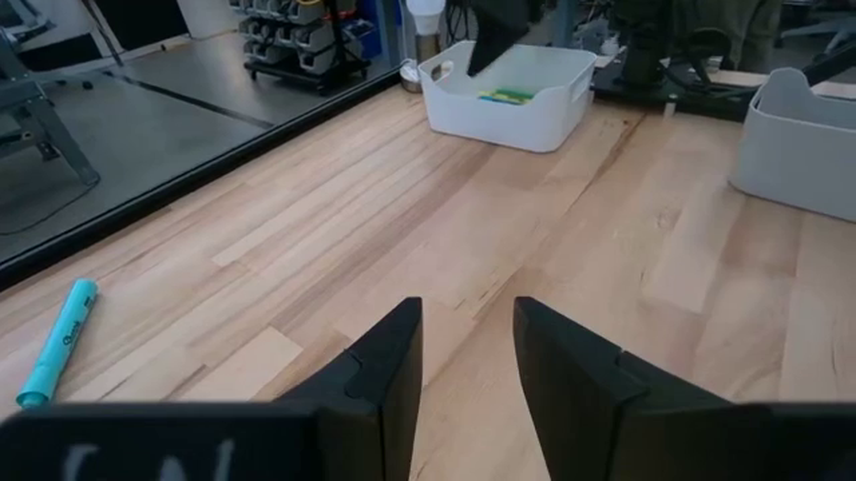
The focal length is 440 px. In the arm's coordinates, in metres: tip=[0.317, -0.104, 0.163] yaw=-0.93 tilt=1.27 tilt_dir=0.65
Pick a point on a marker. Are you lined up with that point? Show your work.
Marker: at (36, 393)
Going straight down, the gripper lands: below the picture
Offset right in the picture ≈ -0.282 m
Offset up in the picture ≈ 0.095 m
Picture right, in the arm's axes = (cos(yaw), sin(yaw)) = (cos(-0.93), sin(-0.93)) = (0.598, -0.802)
Picture up, in the arm's axes = (-sin(yaw), cos(yaw)) = (0.802, 0.598)
Move = offset right × picture right + offset up × picture up = -0.282 × (0.598, -0.802) + 0.095 × (0.802, 0.598) = (-0.092, 0.283) m
Target = tip + move = (0.317, -0.104) + (-0.092, 0.283) = (0.225, 0.179) m
Distance to move = √((-0.092)² + 0.283²) = 0.298 m
Lined up (within 0.02 m)? 0.298 ≥ 0.02, so no
